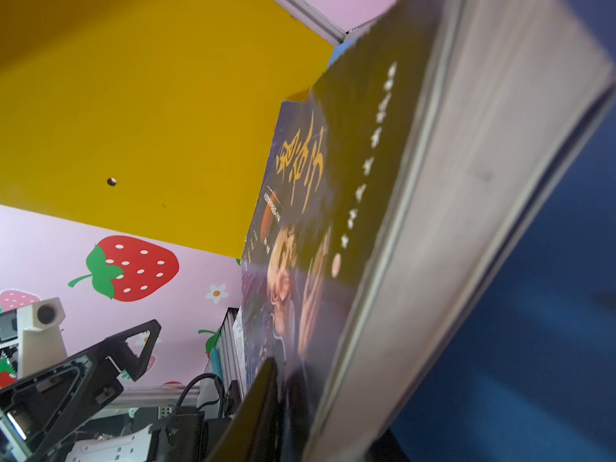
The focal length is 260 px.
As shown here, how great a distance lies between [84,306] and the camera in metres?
0.624

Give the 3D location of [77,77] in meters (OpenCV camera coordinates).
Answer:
(-0.152, -0.095, 0.169)

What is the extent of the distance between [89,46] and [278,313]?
0.662ft

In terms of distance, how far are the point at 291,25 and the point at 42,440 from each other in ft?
1.310

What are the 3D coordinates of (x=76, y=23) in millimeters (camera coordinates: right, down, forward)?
(-145, -122, 160)

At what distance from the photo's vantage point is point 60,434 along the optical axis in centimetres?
25.1

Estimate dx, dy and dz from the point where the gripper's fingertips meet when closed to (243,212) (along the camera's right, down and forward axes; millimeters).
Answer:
(-59, -65, 145)

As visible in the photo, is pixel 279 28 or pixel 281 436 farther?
pixel 279 28

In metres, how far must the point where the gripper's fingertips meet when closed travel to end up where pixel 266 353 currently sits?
0.023

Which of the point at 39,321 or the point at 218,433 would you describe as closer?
the point at 39,321

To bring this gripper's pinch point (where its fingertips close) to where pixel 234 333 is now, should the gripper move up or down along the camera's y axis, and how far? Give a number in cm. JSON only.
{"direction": "down", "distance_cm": 20.4}

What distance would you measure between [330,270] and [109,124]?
202mm

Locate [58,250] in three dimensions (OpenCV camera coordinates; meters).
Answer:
(-0.541, 0.038, 0.563)

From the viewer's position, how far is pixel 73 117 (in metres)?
0.175

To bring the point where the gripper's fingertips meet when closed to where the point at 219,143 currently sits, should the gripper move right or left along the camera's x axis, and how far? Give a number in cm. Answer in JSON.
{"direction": "left", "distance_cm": 7.2}

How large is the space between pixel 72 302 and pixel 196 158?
0.648 metres

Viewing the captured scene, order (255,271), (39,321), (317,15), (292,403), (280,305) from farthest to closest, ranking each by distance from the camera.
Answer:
(317,15) > (39,321) > (255,271) > (280,305) > (292,403)

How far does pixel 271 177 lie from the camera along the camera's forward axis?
0.195 meters

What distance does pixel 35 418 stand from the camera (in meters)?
0.243

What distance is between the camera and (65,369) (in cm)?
25.5

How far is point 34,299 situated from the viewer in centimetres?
58.2

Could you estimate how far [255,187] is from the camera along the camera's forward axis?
235 millimetres

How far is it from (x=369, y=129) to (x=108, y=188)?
21.4 cm

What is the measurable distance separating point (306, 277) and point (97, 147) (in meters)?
0.194

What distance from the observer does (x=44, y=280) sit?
0.576 metres

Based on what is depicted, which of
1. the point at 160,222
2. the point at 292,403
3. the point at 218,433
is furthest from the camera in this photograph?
the point at 218,433

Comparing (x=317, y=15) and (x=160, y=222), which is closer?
(x=160, y=222)
